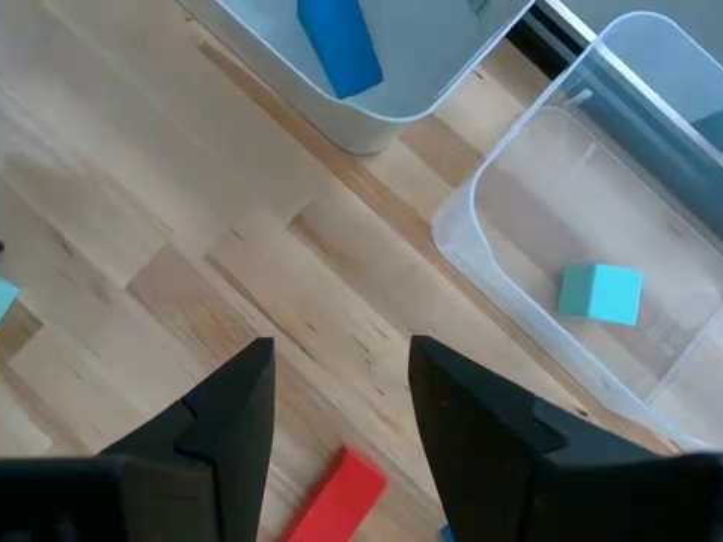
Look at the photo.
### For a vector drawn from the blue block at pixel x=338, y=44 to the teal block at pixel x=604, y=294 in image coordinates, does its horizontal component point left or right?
Right

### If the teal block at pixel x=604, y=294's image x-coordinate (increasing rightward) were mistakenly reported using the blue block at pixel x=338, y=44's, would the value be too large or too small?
Too small

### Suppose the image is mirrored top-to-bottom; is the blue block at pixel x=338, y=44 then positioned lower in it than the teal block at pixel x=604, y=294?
Yes

